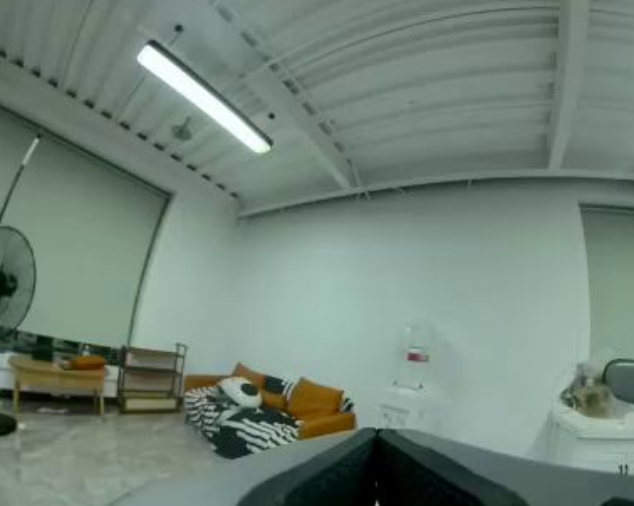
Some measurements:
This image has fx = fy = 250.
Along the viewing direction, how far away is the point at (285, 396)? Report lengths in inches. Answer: It's roughly 88.2 in from the lens.
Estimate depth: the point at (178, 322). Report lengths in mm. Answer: Depth: 3076 mm.
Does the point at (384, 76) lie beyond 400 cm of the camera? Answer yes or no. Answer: no
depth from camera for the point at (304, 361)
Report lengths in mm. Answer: Approximately 2415 mm.
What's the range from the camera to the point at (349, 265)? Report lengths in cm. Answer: It's roughly 254.6 cm from the lens.
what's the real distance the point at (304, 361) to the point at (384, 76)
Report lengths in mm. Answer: It's about 2557 mm.
